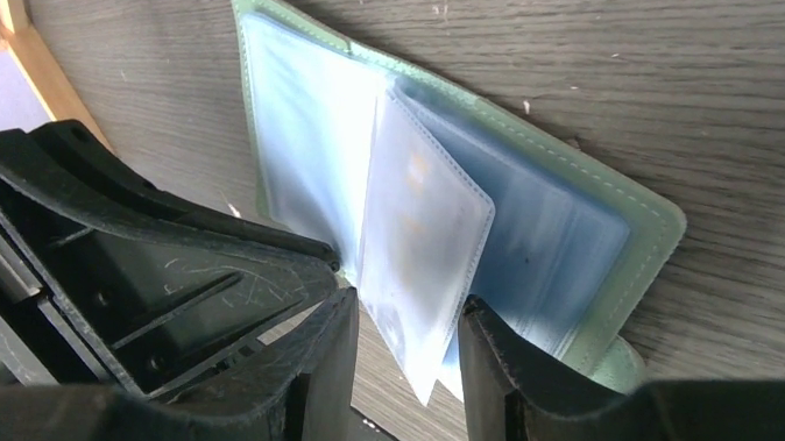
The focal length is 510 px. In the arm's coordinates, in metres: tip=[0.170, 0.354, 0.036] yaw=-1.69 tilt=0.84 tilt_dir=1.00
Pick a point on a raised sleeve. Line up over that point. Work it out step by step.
Raised sleeve: at (423, 235)
Going straight down, the gripper lands at: (425, 291)
Gap right in the picture ≈ -0.001 m
Gap up in the picture ≈ 0.019 m
Picture right, in the arm's axes = (cos(yaw), sin(yaw)) = (cos(-1.69), sin(-1.69)) = (-0.119, -0.993)
Picture up, in the arm's axes = (-sin(yaw), cos(yaw)) = (0.993, -0.119)
Move = gap right * picture right + gap up * picture up = -0.001 * (-0.119, -0.993) + 0.019 * (0.993, -0.119) = (0.019, -0.001) m
New position = tip + move = (0.170, 0.354) + (0.019, -0.001) = (0.189, 0.353) m
Distance to move = sqrt(0.019^2 + (-0.001)^2) = 0.019 m
Lined up before the move (within 0.02 m)? 0.019 < 0.02, so yes
